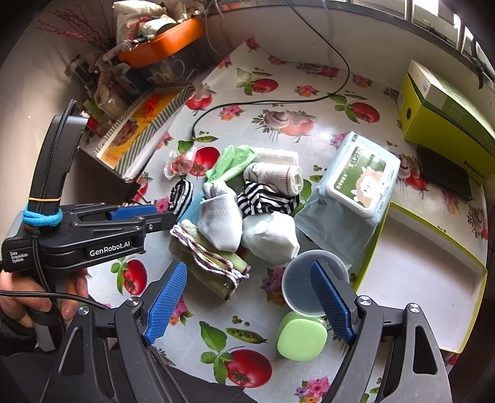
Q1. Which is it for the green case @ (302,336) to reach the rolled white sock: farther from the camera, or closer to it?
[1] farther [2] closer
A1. [1] farther

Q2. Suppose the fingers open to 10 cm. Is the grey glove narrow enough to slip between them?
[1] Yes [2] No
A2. [1] Yes

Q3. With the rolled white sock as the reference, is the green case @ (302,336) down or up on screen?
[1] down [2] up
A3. [1] down

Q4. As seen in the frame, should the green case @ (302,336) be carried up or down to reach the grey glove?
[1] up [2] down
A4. [1] up

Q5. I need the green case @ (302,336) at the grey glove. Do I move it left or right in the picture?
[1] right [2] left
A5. [2] left

